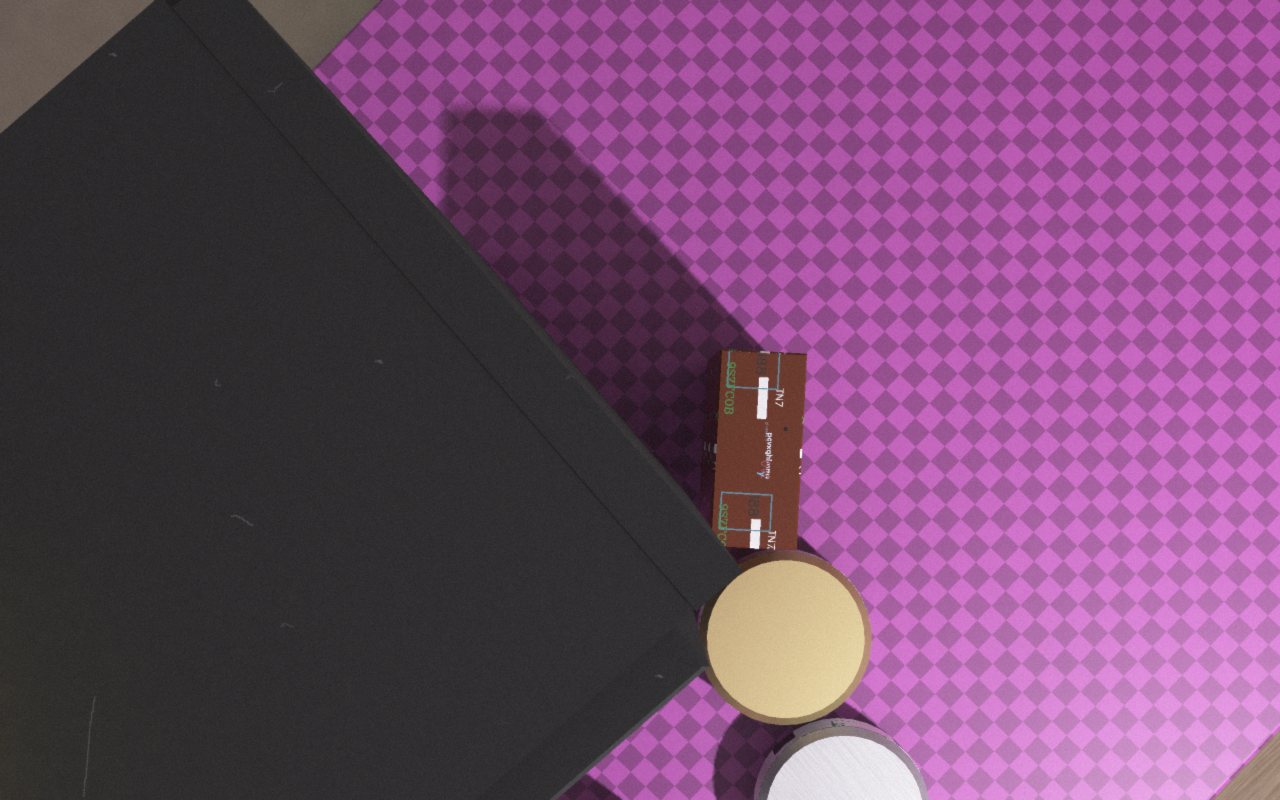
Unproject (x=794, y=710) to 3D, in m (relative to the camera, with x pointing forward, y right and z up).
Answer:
(0.937, 0.075, -0.151)

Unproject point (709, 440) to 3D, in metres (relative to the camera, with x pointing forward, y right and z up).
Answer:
(0.878, 0.032, -0.019)

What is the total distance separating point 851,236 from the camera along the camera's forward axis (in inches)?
38.39

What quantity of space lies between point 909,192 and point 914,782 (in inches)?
11.60

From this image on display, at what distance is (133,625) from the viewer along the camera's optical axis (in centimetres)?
37.2

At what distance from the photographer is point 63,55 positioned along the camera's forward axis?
4.534 feet

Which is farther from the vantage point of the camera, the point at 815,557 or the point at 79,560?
the point at 815,557

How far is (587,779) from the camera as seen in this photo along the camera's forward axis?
971mm

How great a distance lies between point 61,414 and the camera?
1.223ft

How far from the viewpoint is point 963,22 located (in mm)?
977

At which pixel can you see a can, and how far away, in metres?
(786, 637), 0.937 metres

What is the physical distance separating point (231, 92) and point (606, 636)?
0.129m

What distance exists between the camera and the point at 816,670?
937mm

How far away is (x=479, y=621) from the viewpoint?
0.372 metres

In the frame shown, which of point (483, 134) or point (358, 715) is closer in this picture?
point (358, 715)

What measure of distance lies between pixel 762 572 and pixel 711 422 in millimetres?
107

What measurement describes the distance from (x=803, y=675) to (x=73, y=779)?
1.965ft
